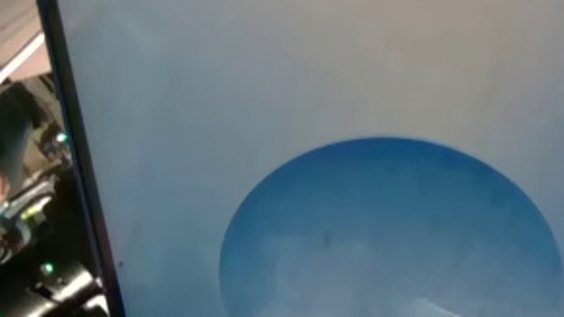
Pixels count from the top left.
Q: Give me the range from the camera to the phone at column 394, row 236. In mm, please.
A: I'd estimate 80 mm.
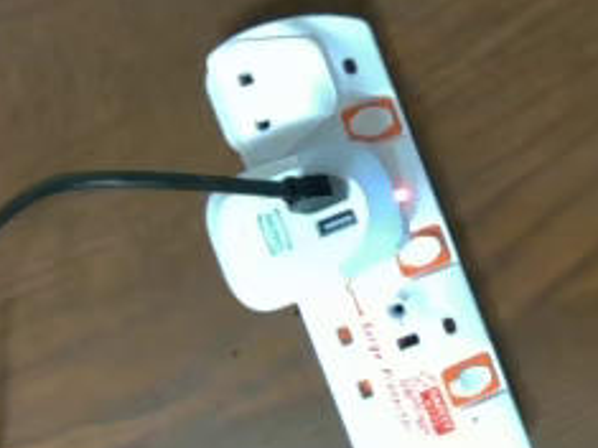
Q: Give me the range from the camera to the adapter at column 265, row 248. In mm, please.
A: I'd estimate 297 mm.
